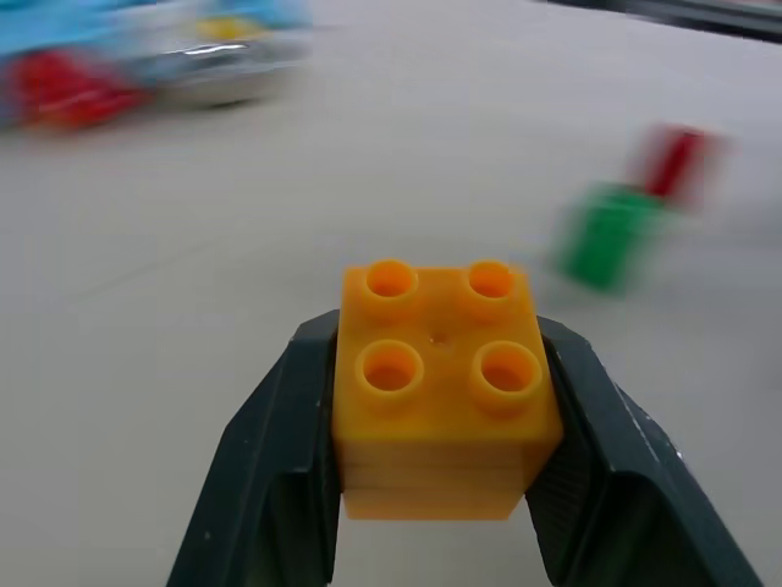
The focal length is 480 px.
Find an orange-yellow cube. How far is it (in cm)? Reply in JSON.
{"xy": [446, 421], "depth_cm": 6.7}
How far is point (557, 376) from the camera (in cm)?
7.3
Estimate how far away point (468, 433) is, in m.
0.066
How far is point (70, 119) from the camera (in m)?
0.347
